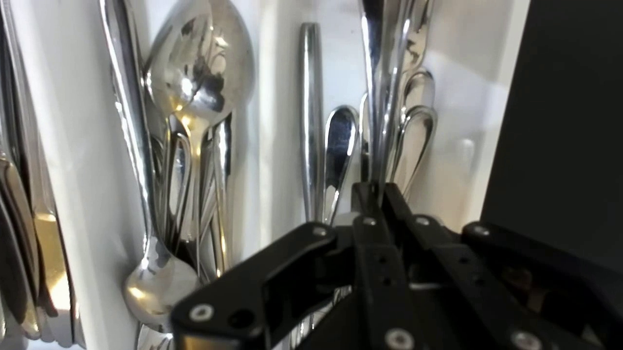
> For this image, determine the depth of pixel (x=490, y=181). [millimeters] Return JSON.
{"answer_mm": 207}
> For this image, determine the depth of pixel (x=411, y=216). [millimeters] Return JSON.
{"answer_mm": 133}
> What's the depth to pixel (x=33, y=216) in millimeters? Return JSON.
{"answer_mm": 199}
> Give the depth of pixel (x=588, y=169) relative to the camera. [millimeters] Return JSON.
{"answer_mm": 205}
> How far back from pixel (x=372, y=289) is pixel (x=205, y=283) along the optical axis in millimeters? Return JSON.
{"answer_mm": 133}
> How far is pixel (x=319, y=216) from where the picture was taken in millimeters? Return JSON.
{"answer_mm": 202}
